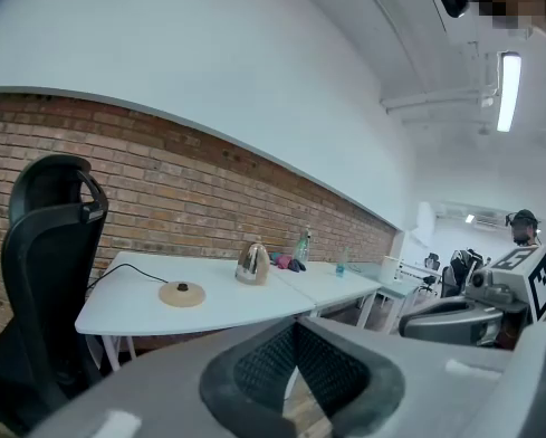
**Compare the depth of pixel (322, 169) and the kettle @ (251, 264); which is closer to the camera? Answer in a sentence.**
Between pixel (322, 169) and the kettle @ (251, 264), the one that comes first in depth is the kettle @ (251, 264).

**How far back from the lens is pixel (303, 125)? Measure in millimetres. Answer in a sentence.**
Relative to the camera, pixel (303, 125) sits at a depth of 1110 mm.

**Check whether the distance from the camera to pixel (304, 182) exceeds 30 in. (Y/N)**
Y

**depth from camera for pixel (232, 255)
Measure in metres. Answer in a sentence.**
Measured from the camera, pixel (232, 255) is 1.085 m away.

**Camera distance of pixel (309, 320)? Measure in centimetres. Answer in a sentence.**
Pixel (309, 320) lies at roughly 9.8 cm from the camera.

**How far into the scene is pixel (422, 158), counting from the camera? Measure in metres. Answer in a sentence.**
Pixel (422, 158) has a depth from the camera of 2.808 m.

